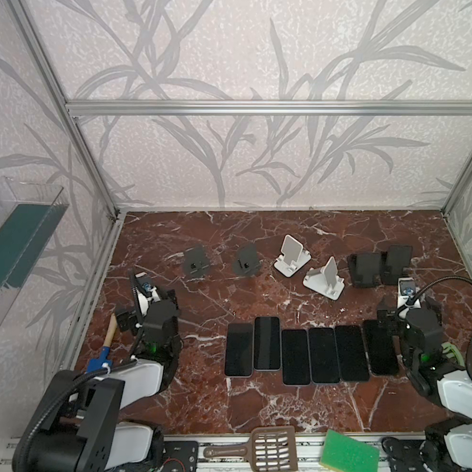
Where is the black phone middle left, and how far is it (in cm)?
(239, 339), 93.6 cm
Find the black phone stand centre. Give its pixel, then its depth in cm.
(363, 265), 100.5 cm
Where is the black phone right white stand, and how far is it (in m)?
(352, 355), 0.899 m
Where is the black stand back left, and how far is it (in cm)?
(246, 262), 104.8 cm
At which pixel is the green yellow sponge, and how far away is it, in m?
(351, 456), 0.745 m
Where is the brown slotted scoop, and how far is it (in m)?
(273, 449), 0.774 m
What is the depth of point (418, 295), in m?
0.74
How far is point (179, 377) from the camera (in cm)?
87.8
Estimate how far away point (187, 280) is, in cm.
106.5
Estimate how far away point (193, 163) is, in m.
1.14
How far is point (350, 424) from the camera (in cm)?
80.7
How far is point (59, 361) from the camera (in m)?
0.95
